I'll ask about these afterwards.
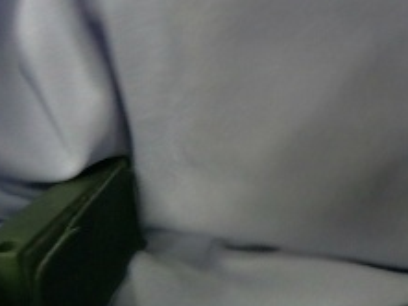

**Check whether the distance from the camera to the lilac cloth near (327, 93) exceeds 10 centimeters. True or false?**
False

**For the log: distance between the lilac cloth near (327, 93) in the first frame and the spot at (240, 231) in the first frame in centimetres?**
It's about 3.2 centimeters.

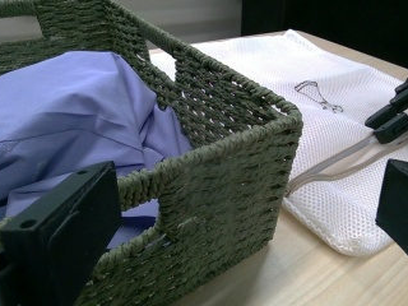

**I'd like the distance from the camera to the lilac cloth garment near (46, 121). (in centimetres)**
Estimated at 20.3 centimeters.

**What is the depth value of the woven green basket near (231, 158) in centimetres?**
Around 13.3 centimeters.

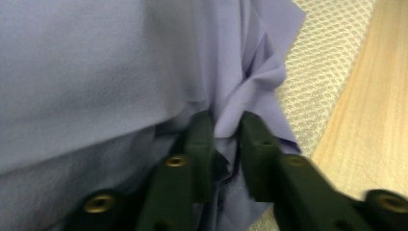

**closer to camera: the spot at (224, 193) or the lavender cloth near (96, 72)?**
The nearer one is the lavender cloth near (96, 72).

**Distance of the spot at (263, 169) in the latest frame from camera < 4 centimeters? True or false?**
False

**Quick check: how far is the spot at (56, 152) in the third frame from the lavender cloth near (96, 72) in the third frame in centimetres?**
I get 3.1 centimeters.

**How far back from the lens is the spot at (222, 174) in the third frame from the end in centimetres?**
Estimated at 7.6 centimeters.

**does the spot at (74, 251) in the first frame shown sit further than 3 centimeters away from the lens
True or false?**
True

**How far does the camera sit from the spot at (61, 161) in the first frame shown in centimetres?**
Depth: 8.6 centimeters.

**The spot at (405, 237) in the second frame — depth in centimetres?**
I'd say 7.9 centimeters.

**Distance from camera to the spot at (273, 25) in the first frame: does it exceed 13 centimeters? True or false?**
False

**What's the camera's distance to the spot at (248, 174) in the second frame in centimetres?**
It's roughly 14.9 centimeters from the lens.

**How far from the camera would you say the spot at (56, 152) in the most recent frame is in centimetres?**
I'd estimate 7.2 centimeters.

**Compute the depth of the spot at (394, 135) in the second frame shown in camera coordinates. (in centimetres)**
I'd say 31.6 centimeters.

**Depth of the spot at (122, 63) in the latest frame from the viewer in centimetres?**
I'd estimate 7.8 centimeters.

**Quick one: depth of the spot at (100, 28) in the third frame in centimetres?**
The spot at (100, 28) in the third frame sits about 7.8 centimeters away.

